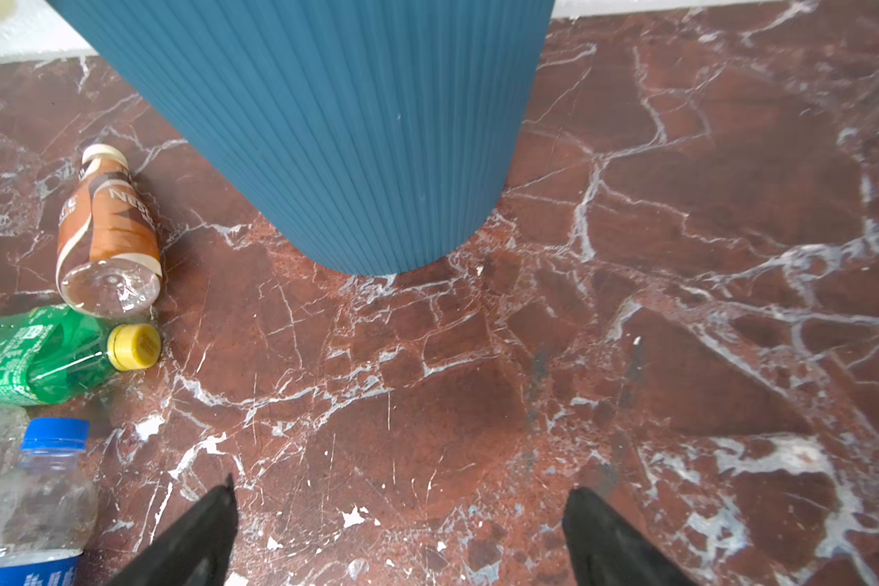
### Suppose the green bottle at pixel (x=12, y=353) moved straight down the image without any sideways drift. Would it end up in the left half of the frame?
Yes

### From the camera's view, does the green bottle at pixel (x=12, y=353) add to the count of things on the gripper's left side?
Yes

